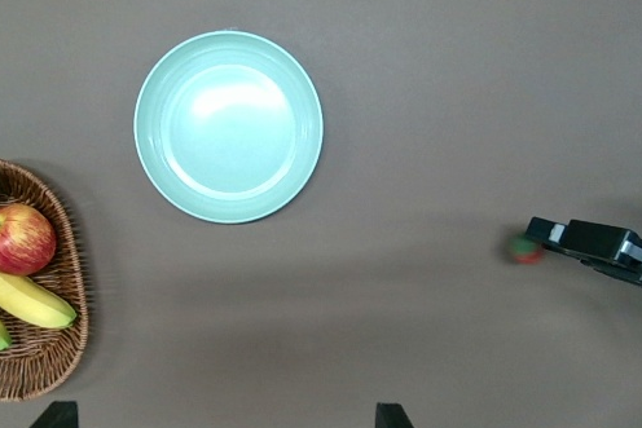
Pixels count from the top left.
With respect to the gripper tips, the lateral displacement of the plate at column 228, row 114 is 2.5 centimeters left.
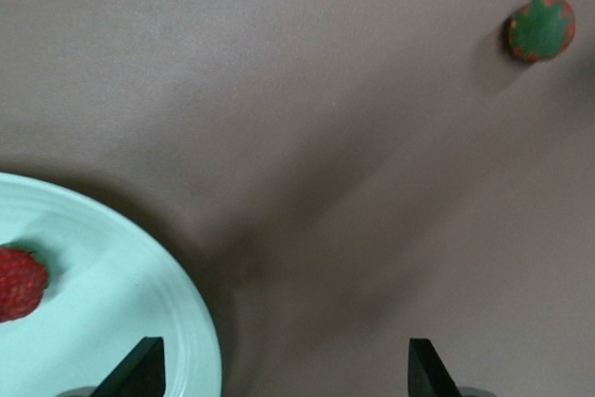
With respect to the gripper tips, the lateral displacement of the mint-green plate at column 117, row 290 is 8.6 centimeters left.
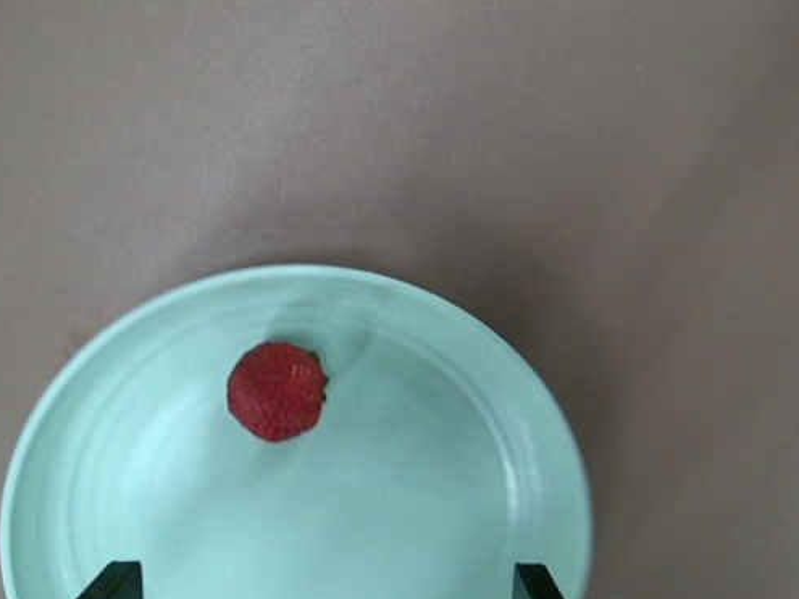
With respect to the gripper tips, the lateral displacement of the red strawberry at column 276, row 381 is 2.0 centimeters left.
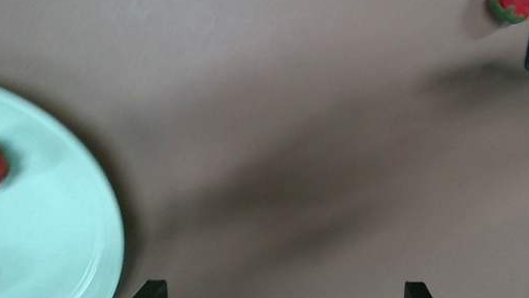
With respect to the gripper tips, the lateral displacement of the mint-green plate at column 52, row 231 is 15.7 centimeters left.
